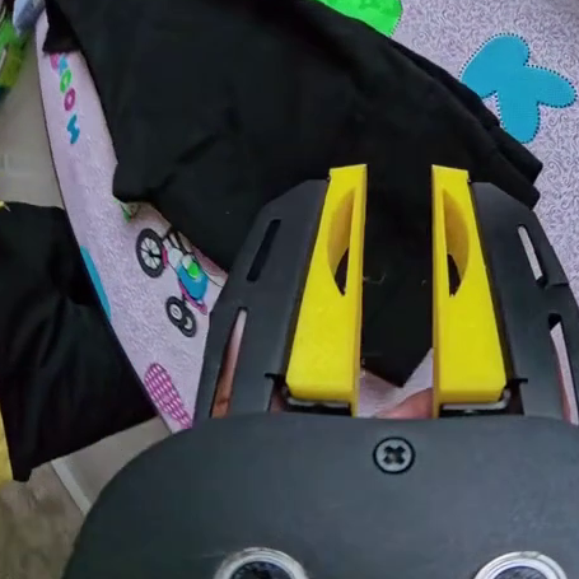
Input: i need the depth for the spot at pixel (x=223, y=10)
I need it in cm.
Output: About 29.5 cm.
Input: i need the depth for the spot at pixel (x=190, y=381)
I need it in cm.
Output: About 38.7 cm.
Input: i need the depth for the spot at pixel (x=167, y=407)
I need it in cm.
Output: About 41.7 cm.
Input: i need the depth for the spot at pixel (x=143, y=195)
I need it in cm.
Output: About 35.4 cm.
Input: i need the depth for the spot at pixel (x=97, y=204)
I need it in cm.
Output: About 43.0 cm.
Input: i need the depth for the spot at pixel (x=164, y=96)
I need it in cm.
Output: About 34.1 cm.
